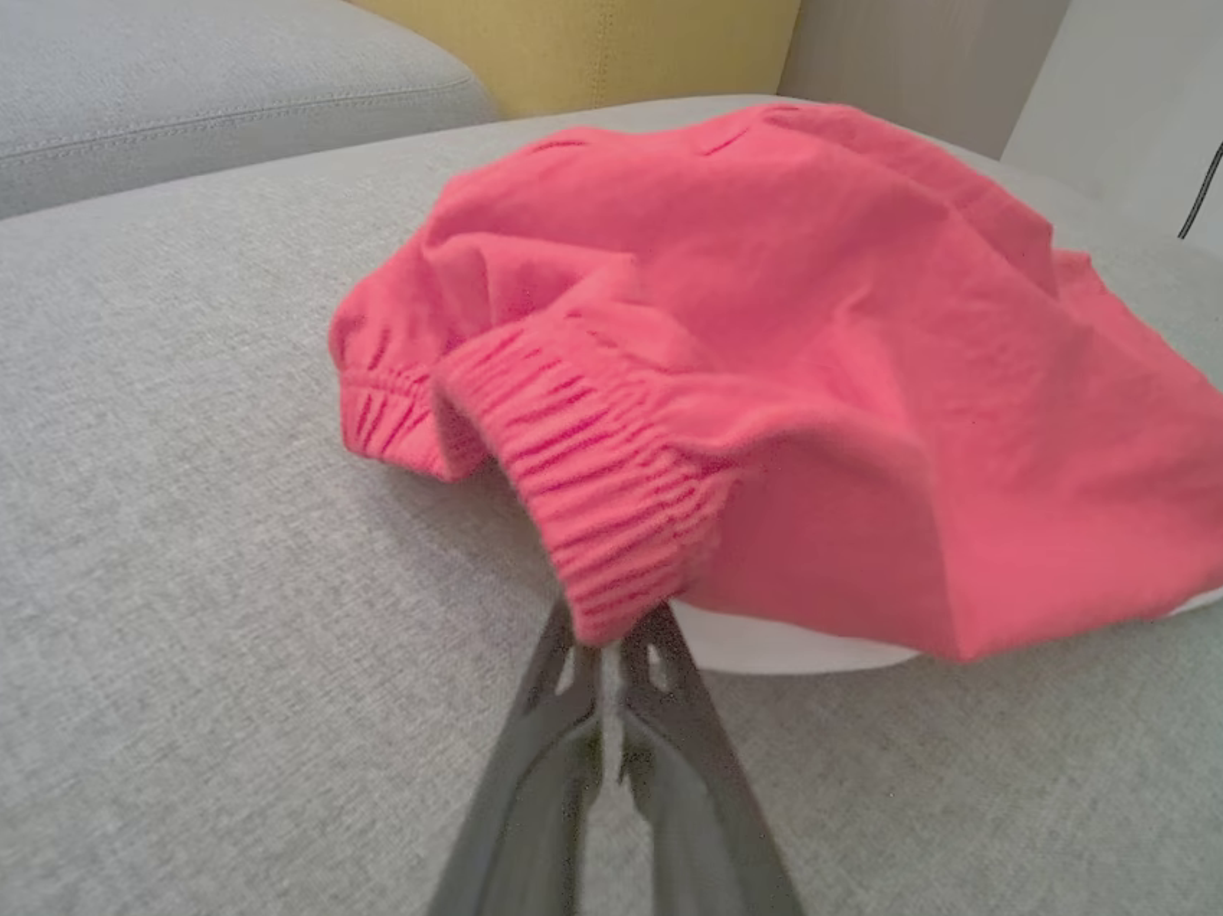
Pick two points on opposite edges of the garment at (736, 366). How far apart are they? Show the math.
Actual span ~ 16.2 cm
Edge pixels: (491, 163), (1063, 636)
Apparent span = sqrt((1063 - 491)**2 + (636 - 163)**2) = 742 px
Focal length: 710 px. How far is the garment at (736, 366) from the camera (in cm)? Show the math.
Depth = focal length * actual span / apparent span = 710 * 16.2 / 742 = 15.5 cm
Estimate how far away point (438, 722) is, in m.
0.13
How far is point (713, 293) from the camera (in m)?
0.15
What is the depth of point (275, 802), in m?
0.12
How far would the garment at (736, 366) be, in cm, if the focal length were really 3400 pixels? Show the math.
Depth = focal length * actual span / apparent span = 3400 * 16.2 / 742 = 74.2 cm
